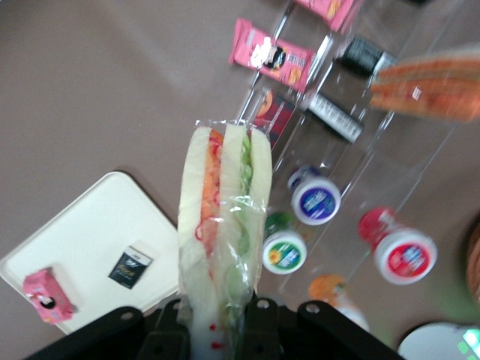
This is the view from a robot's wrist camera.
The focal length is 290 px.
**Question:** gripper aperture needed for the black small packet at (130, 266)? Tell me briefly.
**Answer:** About 53 millimeters across.

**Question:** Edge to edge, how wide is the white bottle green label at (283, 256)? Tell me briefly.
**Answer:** 41 millimeters

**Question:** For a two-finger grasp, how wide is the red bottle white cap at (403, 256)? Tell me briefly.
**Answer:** Approximately 60 millimeters.

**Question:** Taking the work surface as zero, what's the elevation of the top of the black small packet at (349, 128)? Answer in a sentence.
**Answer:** It reaches 145 millimeters.

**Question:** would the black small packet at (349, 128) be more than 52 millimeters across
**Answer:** No.

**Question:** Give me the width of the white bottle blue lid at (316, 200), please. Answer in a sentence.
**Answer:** I'd put it at 59 millimeters.

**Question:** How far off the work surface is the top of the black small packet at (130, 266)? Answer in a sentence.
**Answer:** It reaches 32 millimeters.

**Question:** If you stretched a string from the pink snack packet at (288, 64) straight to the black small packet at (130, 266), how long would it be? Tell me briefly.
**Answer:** Roughly 454 millimeters.

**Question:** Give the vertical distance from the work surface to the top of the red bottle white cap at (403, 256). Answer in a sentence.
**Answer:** Its top is 230 millimeters up.

